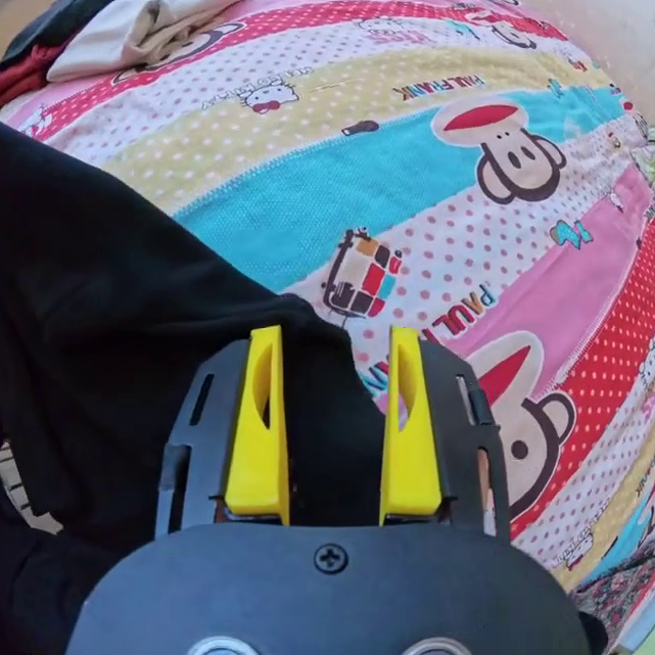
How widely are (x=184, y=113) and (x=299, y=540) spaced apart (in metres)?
0.351

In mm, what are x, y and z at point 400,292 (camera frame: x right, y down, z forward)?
(61, -29, 235)

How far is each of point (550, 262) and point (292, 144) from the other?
29.9cm

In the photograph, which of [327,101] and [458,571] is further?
[327,101]

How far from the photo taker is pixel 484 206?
0.864ft

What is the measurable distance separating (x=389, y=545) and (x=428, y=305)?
8.45 inches

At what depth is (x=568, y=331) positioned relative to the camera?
24.7cm

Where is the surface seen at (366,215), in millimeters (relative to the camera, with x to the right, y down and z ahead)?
(34, -99, 241)

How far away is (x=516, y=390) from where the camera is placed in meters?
0.230

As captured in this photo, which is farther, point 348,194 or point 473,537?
point 348,194

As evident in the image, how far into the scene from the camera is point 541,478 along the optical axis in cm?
21.7

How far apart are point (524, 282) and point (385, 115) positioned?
23.1 cm

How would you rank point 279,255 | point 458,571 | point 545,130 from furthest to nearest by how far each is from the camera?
point 545,130
point 279,255
point 458,571

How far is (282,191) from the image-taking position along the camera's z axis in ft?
0.755

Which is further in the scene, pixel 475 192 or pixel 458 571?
pixel 475 192

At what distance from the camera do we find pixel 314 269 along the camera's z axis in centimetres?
22.7

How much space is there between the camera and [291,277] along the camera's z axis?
22.3cm

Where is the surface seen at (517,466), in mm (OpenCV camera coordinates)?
(181, 130, 218)

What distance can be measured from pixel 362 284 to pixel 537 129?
0.396 metres

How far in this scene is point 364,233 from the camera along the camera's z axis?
0.238m

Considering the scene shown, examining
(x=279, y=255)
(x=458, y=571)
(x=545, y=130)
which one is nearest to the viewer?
(x=458, y=571)

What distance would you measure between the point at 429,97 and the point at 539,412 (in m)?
0.379

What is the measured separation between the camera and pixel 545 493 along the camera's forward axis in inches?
8.41
